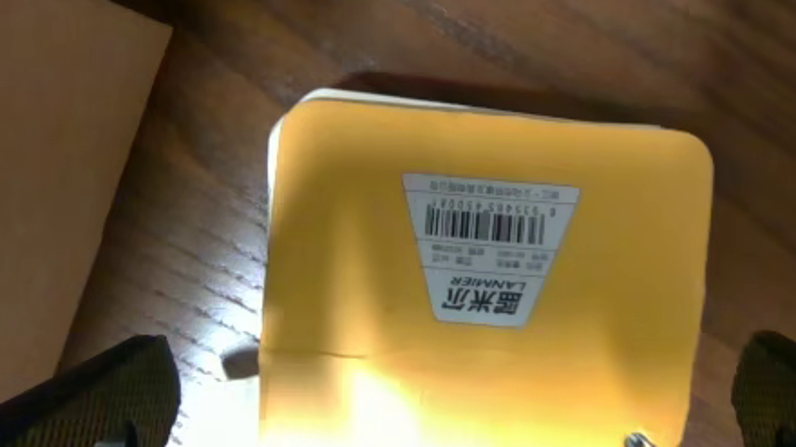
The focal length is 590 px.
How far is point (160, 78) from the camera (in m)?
0.122
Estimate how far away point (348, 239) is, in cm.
10.5
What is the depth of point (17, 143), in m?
0.088
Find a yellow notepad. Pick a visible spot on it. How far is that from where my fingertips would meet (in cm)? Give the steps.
Where the fingertips would meet: pixel (451, 380), depth ~ 9.5 cm
Yellow notepad: pixel (487, 236), depth ~ 10.5 cm
Forward = object depth - fingertip depth = 10.5 - 9.5 = 1.0 cm
Right of the fingertips ~ 0.6 cm
Down from the fingertips ~ -2.2 cm
Distance = sqrt(forward**2 + right**2 + down**2) = sqrt(1.0**2 + 0.6**2 + (-2.2)**2) = 2.5 cm
